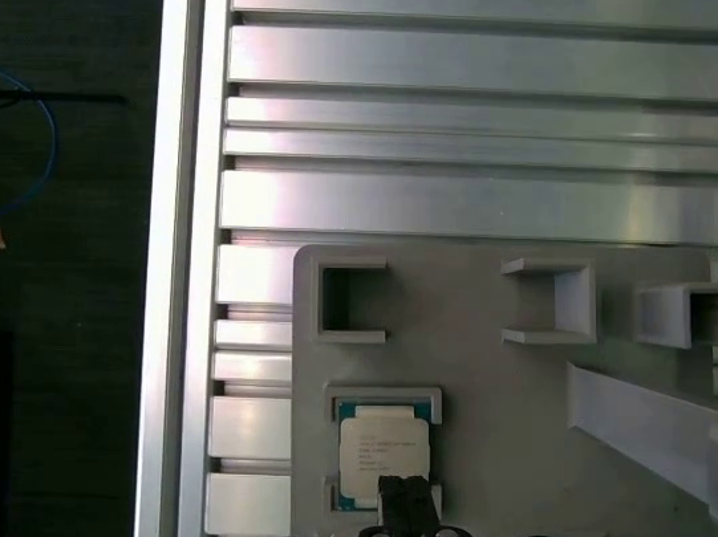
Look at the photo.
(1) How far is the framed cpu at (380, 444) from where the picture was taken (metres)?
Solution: 0.249 m
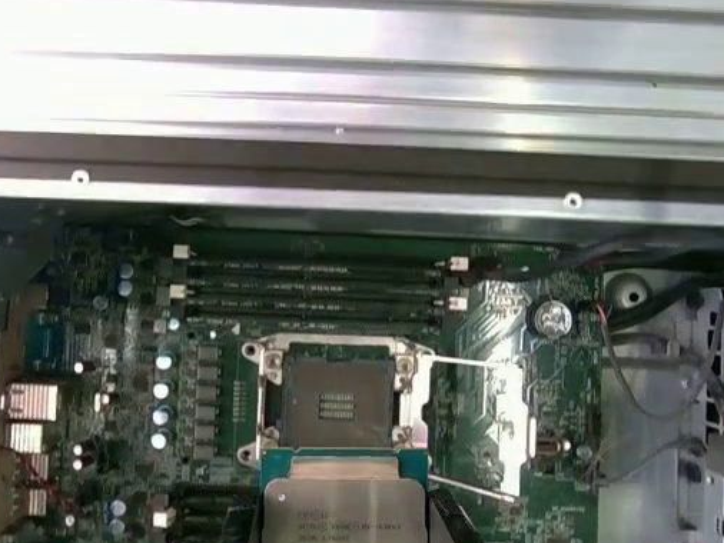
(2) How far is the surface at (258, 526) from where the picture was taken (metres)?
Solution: 0.135 m
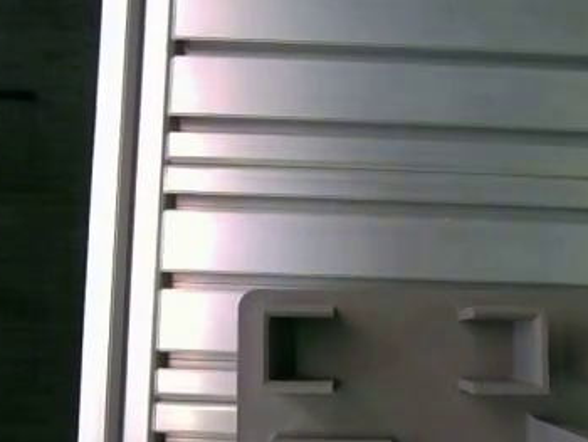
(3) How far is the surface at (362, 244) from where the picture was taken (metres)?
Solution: 0.332 m
